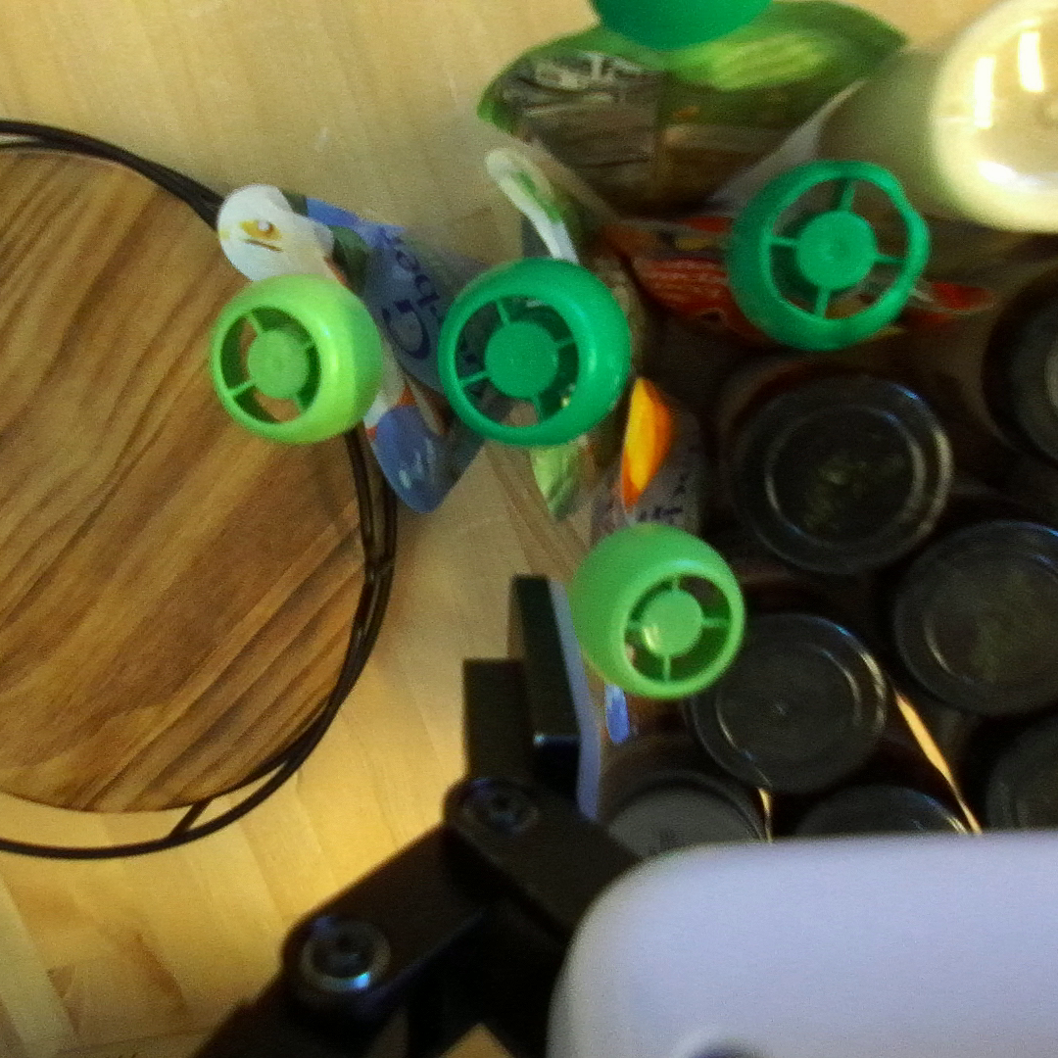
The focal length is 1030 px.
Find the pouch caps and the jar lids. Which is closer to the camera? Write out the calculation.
Pouch caps: at (280, 361), depth ≈ 19.0 cm
Jar lids: at (845, 469), depth ≈ 21.6 cm
Comparison: 19.0 < 21.6
Closer: pouch caps
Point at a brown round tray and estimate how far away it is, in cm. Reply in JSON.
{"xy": [61, 491], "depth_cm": 34.5}
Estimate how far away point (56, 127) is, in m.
0.317
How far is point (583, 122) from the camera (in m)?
0.216
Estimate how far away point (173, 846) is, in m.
0.401
